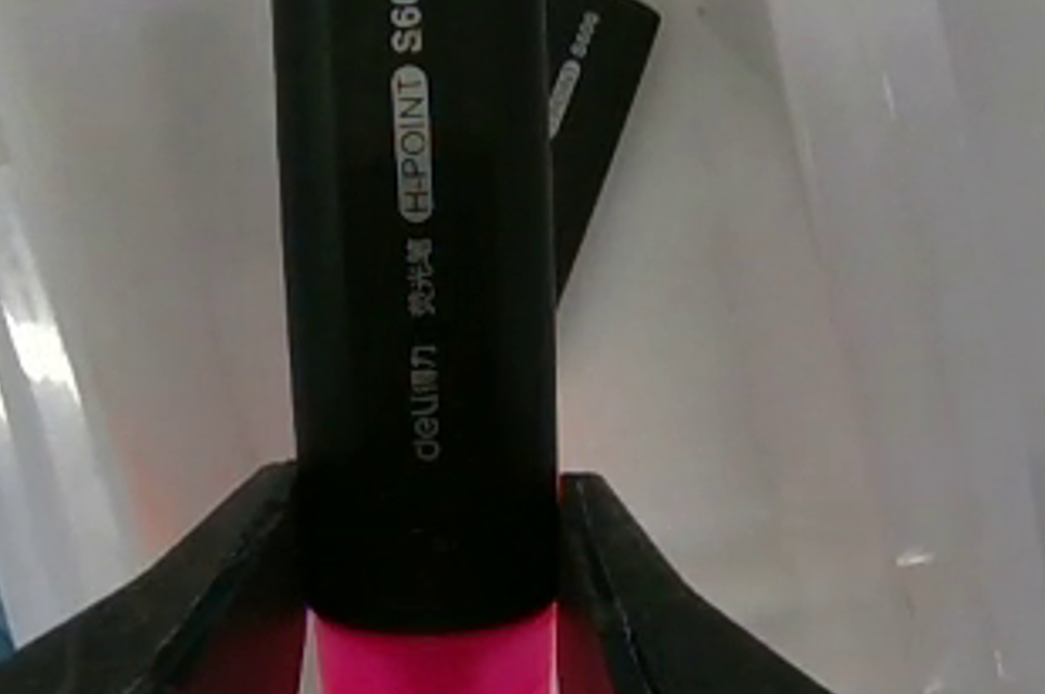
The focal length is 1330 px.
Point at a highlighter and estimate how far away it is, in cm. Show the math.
Location: (409, 55)
Opposite edges: (291, 376), (554, 364)
Span in the image = √((554 − 291)² + (376 − 364)²) = 263 px
Real span ≈ 2.7 cm
Depth = focal length × real span ÷ span in the image = 1330 × 2.7 ÷ 263 = 13.7 cm
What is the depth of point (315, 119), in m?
0.126
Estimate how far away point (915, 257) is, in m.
0.174
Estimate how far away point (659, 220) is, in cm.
25.2
